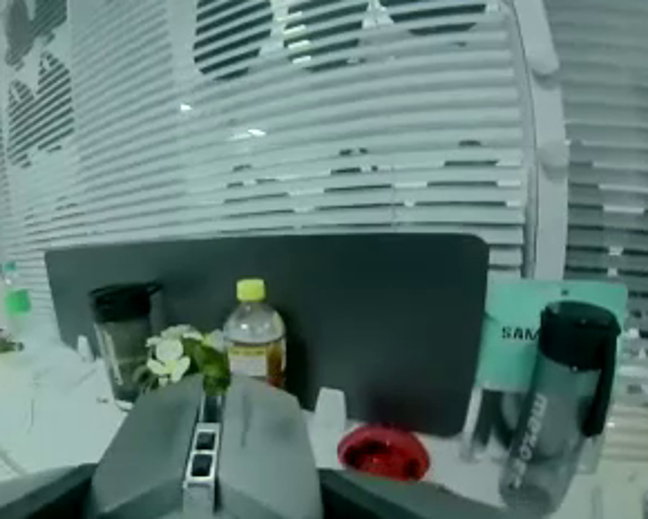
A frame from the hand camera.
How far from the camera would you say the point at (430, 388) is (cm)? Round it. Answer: Approx. 44 cm
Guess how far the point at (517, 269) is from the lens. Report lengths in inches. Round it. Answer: Approx. 17 in
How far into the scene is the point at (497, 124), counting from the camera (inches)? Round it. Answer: Approx. 17 in
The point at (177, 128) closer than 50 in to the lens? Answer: Yes
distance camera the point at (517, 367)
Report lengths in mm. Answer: Approx. 384 mm
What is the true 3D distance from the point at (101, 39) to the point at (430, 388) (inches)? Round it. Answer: Approx. 35 in
